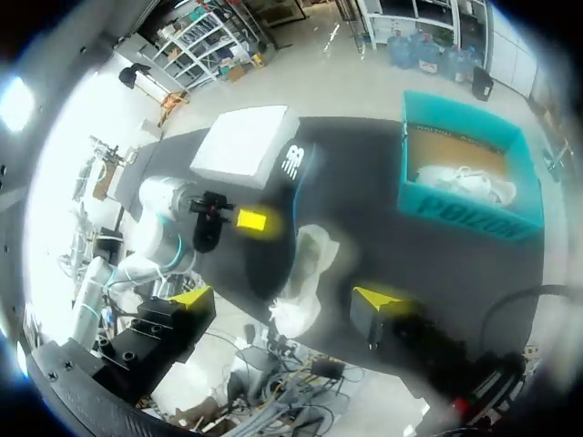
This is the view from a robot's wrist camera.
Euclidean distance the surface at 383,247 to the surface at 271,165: 15.8 in
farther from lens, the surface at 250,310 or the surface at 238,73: the surface at 238,73
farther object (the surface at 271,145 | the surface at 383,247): the surface at 271,145
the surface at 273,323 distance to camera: 19.3 in
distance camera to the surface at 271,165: 22.7 in
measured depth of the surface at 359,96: 59.2 in
